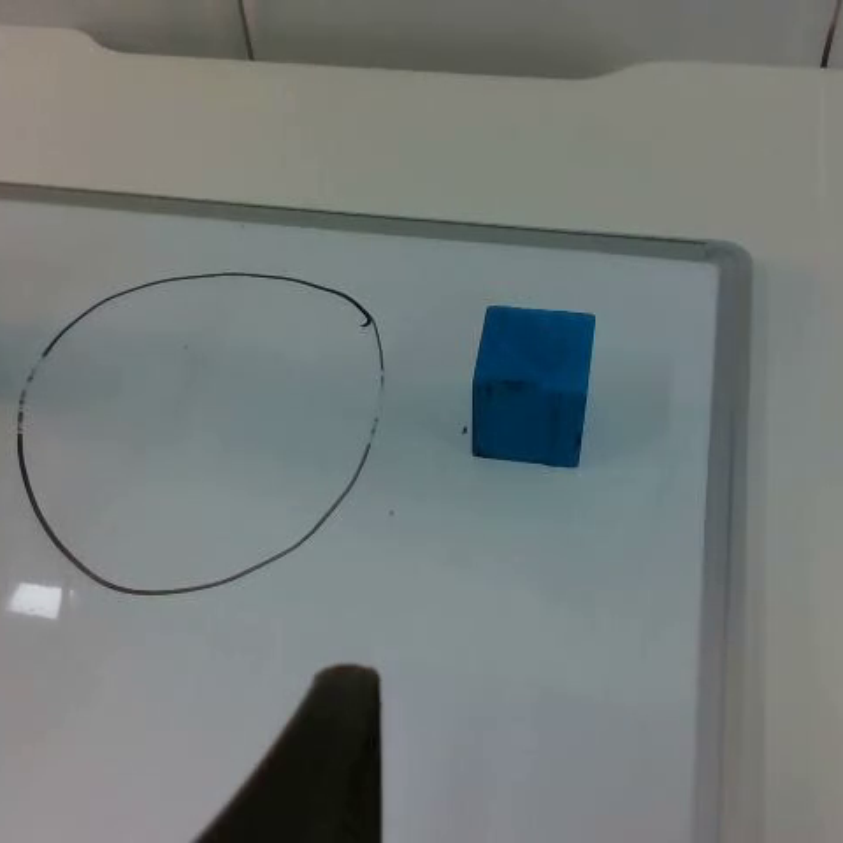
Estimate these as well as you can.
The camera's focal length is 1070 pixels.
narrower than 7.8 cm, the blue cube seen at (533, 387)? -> Yes.
